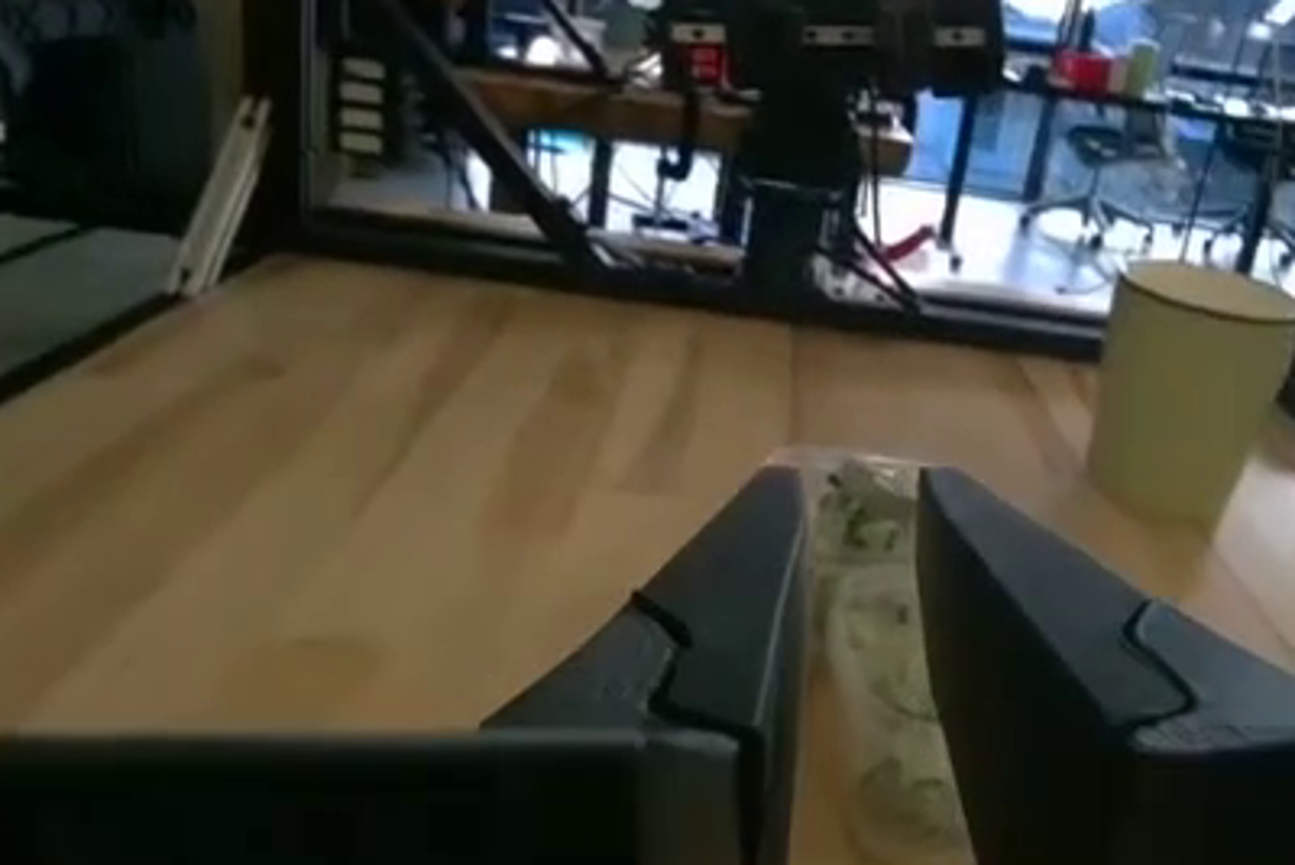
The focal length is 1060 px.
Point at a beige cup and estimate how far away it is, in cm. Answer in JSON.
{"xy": [1196, 383], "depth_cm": 52.0}
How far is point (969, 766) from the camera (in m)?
0.09
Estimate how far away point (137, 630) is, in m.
0.35
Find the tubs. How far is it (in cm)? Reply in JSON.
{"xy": [878, 617], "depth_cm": 33.4}
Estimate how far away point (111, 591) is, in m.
0.37
